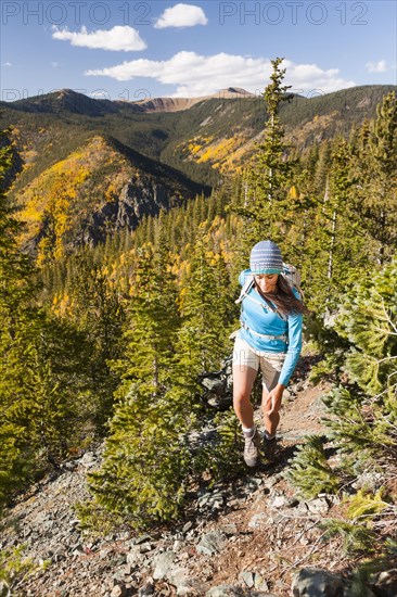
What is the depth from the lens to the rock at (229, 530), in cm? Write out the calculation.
Edge pixels: (220, 530), (237, 530)
Physical size parallel to the image plane ≈ 24.8 cm
Size in pixels = 237 - 220 = 17 px
Focal length ≈ 390 px
Distance from the camera = focal length · physical size / size in pixels = 390 · 24.8 / 17 = 568.9 cm
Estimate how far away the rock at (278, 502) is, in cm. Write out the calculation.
Edge pixels: (268, 502), (287, 502)
Physical size parallel to the image plane ≈ 26.6 cm
Size in pixels = 287 - 268 = 19 px
Distance from the camera = focal length · physical size / size in pixels = 390 · 26.6 / 19 = 546.0 cm
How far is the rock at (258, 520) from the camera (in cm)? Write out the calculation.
Edge pixels: (248, 521), (267, 521)
Physical size parallel to the image plane ≈ 26.1 cm
Size in pixels = 267 - 248 = 19 px
Distance from the camera = focal length · physical size / size in pixels = 390 · 26.1 / 19 = 535.7 cm
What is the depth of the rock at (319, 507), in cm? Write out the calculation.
Edge pixels: (306, 505), (329, 505)
Physical size parallel to the image plane ≈ 29.6 cm
Size in pixels = 329 - 306 = 23 px
Distance from the camera = focal length · physical size / size in pixels = 390 · 29.6 / 23 = 501.9 cm
